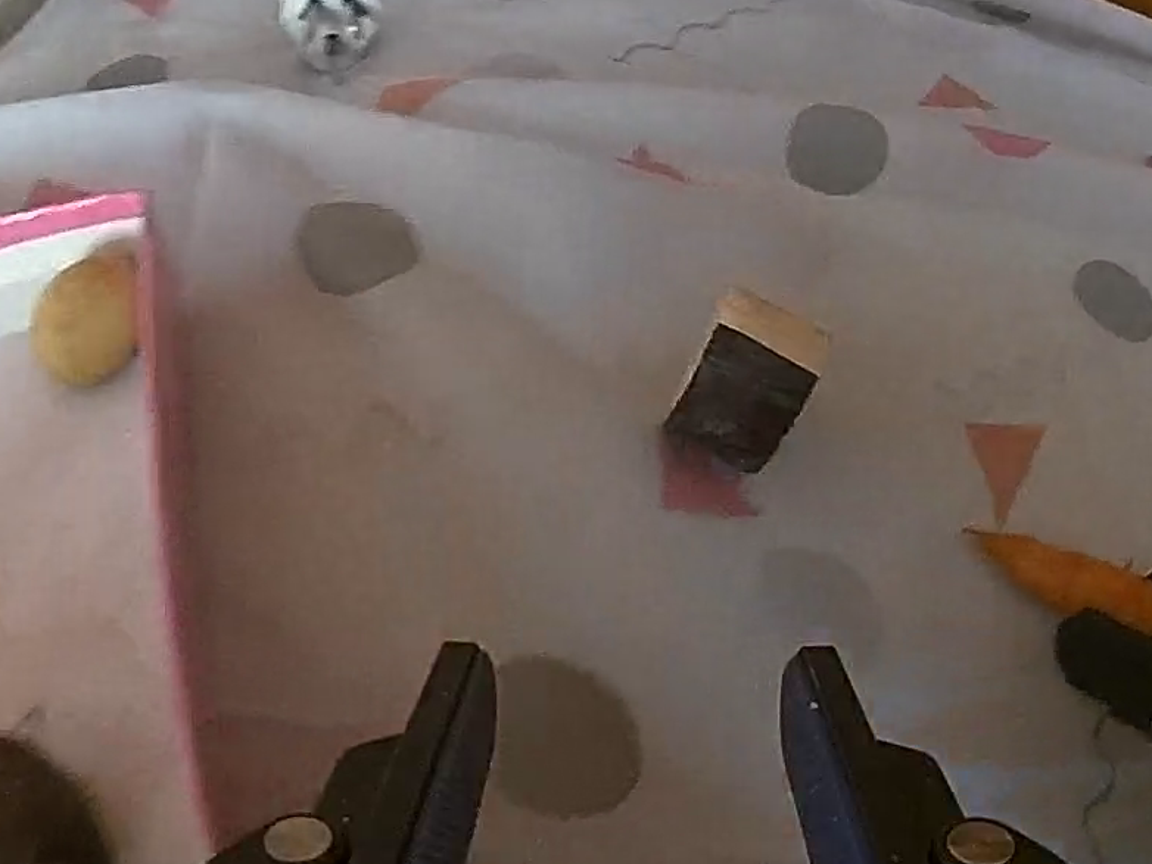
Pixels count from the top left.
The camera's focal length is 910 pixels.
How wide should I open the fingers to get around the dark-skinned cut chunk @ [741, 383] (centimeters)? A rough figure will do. 2 cm.
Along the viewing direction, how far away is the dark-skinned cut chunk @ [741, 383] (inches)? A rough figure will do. 7 in.
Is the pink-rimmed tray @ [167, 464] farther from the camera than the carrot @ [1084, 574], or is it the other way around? The carrot.
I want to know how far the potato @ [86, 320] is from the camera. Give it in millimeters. 161 mm.
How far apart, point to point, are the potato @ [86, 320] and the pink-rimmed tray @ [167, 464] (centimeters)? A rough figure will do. 5 cm.
